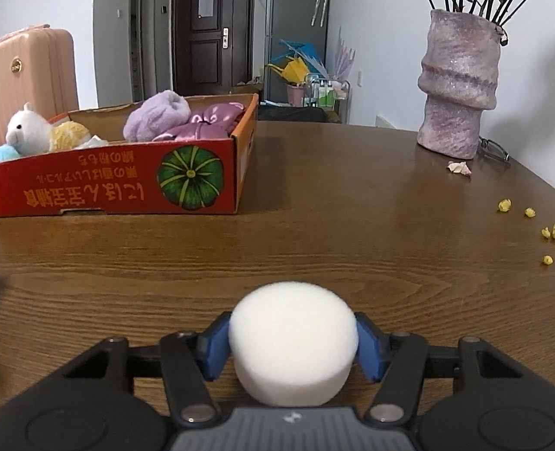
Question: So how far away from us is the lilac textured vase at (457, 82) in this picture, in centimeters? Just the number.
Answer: 39.6

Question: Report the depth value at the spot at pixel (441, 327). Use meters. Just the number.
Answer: 0.177

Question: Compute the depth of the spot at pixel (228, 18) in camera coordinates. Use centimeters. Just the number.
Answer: 386.7

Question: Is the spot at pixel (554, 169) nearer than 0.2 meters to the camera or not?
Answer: no

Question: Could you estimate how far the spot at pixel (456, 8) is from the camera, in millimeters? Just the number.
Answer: 349

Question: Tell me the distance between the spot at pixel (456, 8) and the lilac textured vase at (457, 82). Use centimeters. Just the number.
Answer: 12.4

